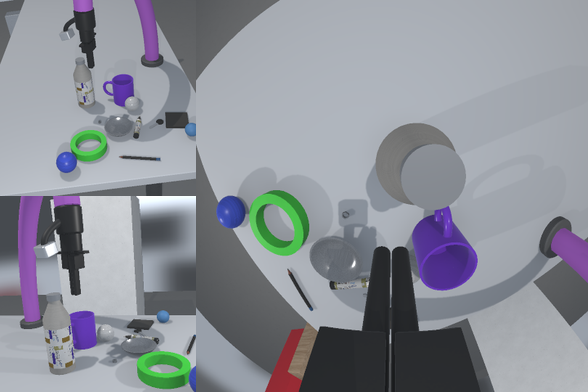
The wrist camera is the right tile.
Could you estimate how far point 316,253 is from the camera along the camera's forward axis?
280 mm

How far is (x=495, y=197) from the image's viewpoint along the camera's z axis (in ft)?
0.88

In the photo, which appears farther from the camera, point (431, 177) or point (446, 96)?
point (446, 96)

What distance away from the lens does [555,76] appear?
20.7cm

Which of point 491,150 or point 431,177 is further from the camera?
point 491,150

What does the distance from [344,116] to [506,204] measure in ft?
0.93

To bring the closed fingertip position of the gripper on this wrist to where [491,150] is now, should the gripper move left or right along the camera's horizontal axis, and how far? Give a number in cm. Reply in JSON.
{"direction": "right", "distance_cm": 14.7}

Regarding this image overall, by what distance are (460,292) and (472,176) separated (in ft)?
0.73

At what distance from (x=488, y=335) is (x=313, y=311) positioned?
1157mm

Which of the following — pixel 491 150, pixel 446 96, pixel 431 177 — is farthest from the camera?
pixel 491 150

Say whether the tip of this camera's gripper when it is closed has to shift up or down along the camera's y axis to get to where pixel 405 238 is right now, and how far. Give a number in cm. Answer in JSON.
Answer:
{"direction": "down", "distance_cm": 2.9}

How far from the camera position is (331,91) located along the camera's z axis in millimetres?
225

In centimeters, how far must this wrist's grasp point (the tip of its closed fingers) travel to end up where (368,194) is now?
16.8

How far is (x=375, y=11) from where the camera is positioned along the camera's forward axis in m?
0.19

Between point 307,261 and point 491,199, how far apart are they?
32.4cm

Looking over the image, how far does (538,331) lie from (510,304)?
12.63 inches

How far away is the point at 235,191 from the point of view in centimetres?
26.2

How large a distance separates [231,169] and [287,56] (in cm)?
21.5

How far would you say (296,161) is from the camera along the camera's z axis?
25.1 centimetres

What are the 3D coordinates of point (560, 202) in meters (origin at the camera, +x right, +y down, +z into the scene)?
(0.338, 0.014, 0.274)

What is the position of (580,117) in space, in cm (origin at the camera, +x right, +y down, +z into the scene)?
(38.7, -16.0, 22.6)

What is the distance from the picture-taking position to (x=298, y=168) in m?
0.25

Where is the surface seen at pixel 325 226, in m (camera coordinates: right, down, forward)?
(-0.104, 0.048, 0.279)

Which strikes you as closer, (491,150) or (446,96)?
(446,96)

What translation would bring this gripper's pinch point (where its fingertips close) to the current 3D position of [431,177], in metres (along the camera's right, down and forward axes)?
(0.018, -0.044, -0.024)

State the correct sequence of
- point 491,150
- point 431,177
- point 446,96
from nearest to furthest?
1. point 431,177
2. point 446,96
3. point 491,150

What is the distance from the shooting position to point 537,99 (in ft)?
0.73
